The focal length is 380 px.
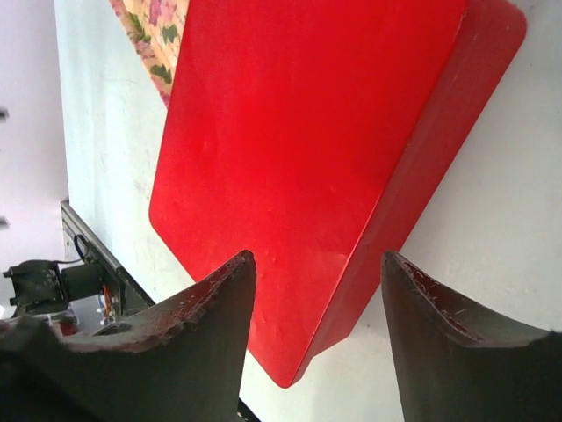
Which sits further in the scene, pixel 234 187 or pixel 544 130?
pixel 234 187

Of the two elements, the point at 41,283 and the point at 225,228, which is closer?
the point at 225,228

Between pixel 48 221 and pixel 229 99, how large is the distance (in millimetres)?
896

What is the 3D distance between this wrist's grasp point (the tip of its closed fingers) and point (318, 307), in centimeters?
6.9

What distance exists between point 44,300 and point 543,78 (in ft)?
2.46

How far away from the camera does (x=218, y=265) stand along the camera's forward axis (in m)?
0.28

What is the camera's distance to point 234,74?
23.4cm

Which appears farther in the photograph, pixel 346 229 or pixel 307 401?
pixel 307 401

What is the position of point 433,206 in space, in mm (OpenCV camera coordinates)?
(92, -3, 220)

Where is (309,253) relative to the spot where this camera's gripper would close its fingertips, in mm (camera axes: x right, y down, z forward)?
(2, 5, 57)

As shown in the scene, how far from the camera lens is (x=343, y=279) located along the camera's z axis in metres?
0.19

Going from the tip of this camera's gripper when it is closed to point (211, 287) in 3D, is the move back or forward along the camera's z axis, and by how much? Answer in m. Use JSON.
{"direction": "back", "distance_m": 0.044}

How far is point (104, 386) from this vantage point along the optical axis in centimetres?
5.4

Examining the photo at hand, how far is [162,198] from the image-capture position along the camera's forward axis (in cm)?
33.2

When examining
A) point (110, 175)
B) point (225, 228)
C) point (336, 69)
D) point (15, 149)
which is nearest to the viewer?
point (336, 69)

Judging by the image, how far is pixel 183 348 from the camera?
0.244 ft

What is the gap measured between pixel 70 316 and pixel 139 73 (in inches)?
28.53

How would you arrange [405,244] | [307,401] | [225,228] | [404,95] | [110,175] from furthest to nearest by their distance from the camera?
[110,175]
[307,401]
[225,228]
[405,244]
[404,95]

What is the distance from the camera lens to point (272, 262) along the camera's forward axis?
23.1 cm

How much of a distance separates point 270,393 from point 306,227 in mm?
254

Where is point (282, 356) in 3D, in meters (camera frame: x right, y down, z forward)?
(0.001, 0.092, 0.239)

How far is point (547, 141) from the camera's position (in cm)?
16.9

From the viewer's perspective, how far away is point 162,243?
1.772ft

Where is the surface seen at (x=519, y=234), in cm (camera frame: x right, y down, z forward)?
(12.4, 1.2, 18.4)

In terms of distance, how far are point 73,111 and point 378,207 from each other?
2.534 feet

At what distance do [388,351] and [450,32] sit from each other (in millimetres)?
210

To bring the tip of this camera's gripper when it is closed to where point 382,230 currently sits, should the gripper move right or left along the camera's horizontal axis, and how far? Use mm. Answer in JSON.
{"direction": "right", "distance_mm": 39}
